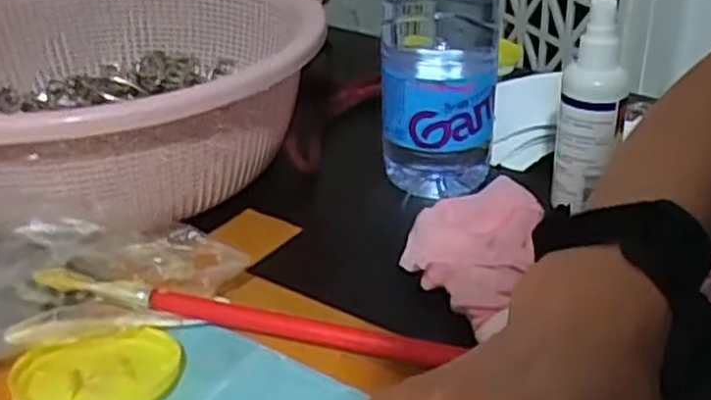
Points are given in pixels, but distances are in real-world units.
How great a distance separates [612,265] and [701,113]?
0.142 metres

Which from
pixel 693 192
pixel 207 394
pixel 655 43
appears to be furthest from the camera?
pixel 655 43

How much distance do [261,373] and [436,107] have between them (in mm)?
184

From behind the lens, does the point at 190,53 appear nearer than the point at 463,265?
No

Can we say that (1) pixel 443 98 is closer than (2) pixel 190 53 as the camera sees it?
Yes

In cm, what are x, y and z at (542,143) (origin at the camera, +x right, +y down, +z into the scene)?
(12.9, -3.9, 50.9)

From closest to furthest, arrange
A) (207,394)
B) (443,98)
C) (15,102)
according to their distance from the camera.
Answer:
(207,394) < (443,98) < (15,102)

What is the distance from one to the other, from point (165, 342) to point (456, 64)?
0.242 meters

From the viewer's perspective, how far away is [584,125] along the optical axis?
42.3 centimetres

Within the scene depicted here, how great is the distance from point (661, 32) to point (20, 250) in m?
0.573

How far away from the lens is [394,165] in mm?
491

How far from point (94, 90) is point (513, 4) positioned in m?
0.608

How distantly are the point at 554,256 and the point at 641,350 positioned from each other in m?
0.053

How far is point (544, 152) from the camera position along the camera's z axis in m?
0.512

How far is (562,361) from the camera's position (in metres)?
0.221

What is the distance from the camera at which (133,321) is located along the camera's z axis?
377 mm

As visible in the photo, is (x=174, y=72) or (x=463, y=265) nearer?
(x=463, y=265)

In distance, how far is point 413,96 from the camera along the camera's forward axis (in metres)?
0.445

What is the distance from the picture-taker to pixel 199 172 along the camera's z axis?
0.429 m

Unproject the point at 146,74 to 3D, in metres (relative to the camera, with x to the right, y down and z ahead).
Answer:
(-0.157, -0.096, 0.592)

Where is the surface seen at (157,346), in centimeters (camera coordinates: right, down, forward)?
(-9.1, 6.8, 37.3)

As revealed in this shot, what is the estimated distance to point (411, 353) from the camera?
0.353 meters

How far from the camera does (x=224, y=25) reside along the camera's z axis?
0.598m
